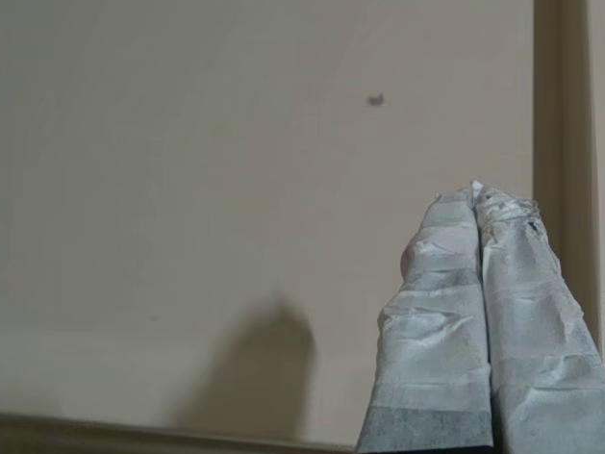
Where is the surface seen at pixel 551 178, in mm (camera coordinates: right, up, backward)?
(92, 18, -218)

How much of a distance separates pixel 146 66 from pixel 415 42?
100 millimetres

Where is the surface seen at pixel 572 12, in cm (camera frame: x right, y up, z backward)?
(10.3, 8.3, -22.4)

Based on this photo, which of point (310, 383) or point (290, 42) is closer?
point (310, 383)

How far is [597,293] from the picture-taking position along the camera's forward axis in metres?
0.170

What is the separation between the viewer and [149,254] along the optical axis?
21.3 cm

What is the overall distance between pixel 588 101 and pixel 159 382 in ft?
0.546

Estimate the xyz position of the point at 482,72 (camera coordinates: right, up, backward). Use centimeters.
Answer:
(7.1, 6.1, -23.7)

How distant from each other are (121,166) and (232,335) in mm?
69

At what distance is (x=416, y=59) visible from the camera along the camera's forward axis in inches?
9.41

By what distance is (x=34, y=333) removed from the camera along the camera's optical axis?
8.05 inches

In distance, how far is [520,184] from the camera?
0.219 m

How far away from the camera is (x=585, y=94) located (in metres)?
0.201

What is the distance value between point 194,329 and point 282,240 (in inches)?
1.57

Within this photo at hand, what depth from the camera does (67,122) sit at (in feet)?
0.753

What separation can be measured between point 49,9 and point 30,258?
0.310 ft

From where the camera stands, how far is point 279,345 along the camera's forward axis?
0.202 meters

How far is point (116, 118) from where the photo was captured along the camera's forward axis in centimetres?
23.0

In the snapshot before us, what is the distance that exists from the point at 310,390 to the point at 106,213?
0.088 m
